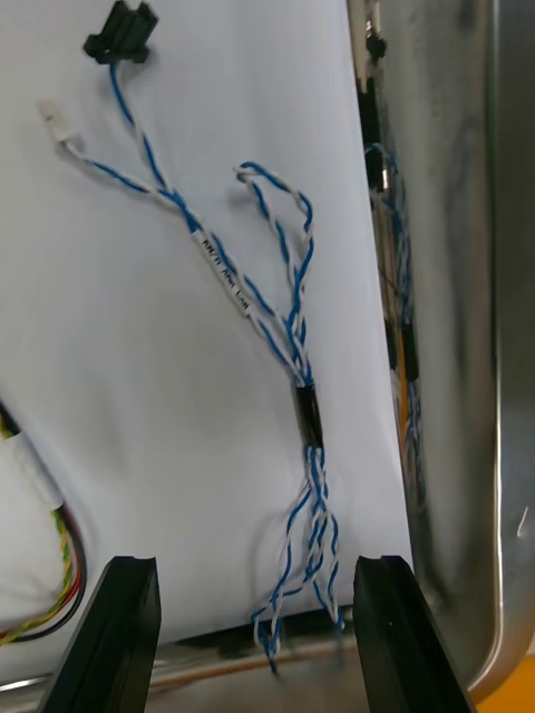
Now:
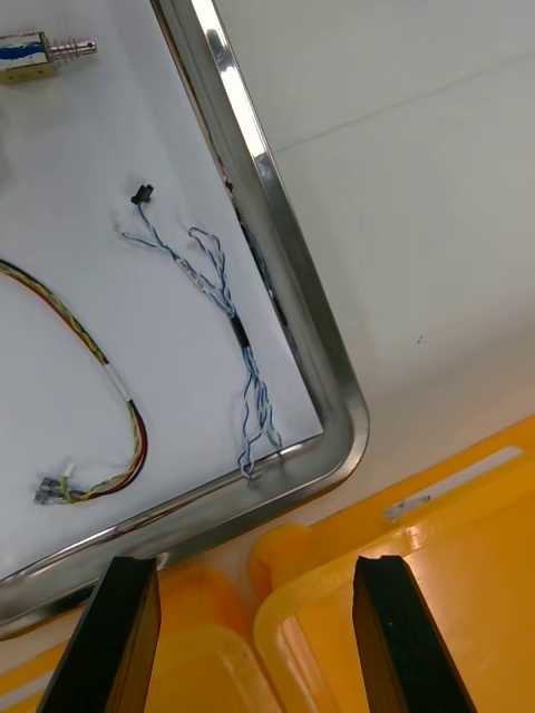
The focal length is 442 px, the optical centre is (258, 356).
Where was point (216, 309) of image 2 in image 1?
[269, 355]
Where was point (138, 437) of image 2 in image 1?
[71, 561]
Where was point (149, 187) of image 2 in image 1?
[146, 15]
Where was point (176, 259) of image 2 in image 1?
[195, 229]
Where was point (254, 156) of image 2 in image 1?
out of view
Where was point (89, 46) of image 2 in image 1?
out of view
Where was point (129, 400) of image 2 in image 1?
[58, 507]
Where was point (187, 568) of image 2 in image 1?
out of view
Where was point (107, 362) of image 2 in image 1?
[15, 431]
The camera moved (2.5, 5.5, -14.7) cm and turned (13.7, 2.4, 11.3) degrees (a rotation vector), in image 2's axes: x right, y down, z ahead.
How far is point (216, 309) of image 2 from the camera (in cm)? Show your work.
In image 1: (269, 355)
Lens distortion: small
With the camera's turn undone = (269, 355) rotated by (-13.7, -2.4, -11.3) degrees = (261, 462)
Parallax in y = 462 − 309 = 153 px
Pixels from centre = 462 − 356 = 106 px
Depth = (focal length × move down − pixels from centre × move ahead) ÷ parallax = (442 × 5.5 − 106 × (-14.7)) ÷ 153 = (2431 − (-1558.2)) ÷ 153 = 3989.2 ÷ 153 = 26.1 cm
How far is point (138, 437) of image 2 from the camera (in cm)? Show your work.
In image 1: (71, 561)
Lens distortion: small
With the camera's turn undone = (71, 561) rotated by (-13.7, -2.4, -11.3) degrees = (78, 758)
Parallax in y = 758 − 437 = 321 px
Pixels from centre = 758 − 356 = 402 px
Depth = (focal length × move down − pixels from centre × move ahead) ÷ parallax = (442 × 5.5 − 402 × (-14.7)) ÷ 321 = (2431 − (-5909.4)) ÷ 321 = 8340.4 ÷ 321 = 26.0 cm
